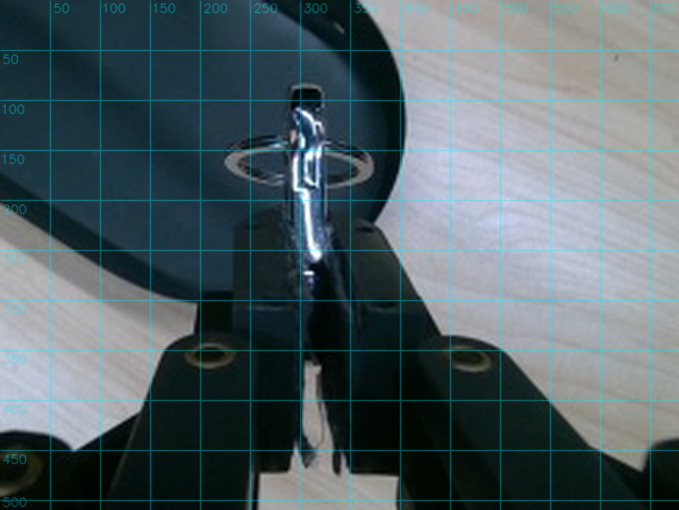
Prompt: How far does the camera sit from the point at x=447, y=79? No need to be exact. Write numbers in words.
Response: twenty-nine centimetres

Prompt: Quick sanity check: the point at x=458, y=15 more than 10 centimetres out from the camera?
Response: yes

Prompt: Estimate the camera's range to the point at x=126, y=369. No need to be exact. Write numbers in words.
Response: twenty-five centimetres

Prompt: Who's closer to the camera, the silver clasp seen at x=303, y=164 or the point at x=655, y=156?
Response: the silver clasp seen at x=303, y=164

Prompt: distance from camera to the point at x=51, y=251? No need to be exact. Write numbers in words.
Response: twenty-five centimetres

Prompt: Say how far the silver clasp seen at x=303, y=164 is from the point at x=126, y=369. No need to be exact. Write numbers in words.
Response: nineteen centimetres

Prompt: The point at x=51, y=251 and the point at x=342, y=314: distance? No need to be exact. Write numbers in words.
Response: twenty-one centimetres

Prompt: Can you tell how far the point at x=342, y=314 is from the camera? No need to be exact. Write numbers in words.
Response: nine centimetres

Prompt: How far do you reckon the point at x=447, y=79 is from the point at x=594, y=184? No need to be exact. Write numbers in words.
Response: eight centimetres

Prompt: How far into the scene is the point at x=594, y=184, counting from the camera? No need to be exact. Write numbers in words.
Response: twenty-nine centimetres

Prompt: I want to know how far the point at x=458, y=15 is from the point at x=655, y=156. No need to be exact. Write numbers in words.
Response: eleven centimetres

